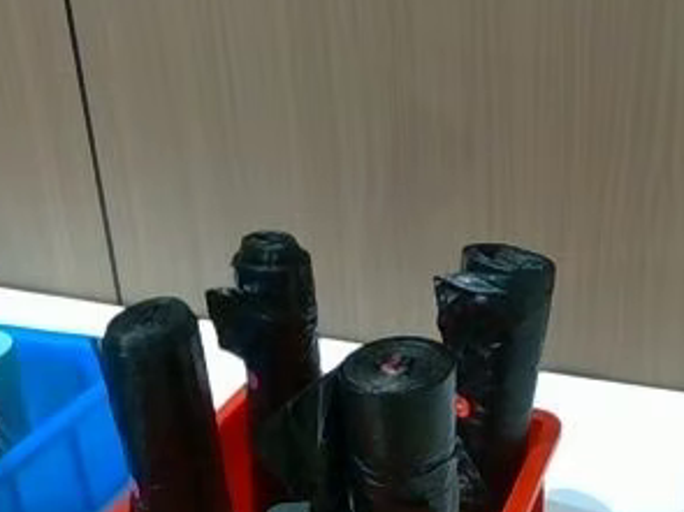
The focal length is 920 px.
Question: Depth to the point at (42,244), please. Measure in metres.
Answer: About 0.815 metres

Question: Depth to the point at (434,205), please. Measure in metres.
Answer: About 0.637 metres

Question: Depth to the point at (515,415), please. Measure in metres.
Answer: About 0.432 metres

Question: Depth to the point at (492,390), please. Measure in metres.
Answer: About 0.426 metres

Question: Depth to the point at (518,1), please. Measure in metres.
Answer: About 0.556 metres

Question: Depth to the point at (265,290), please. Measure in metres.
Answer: About 0.458 metres

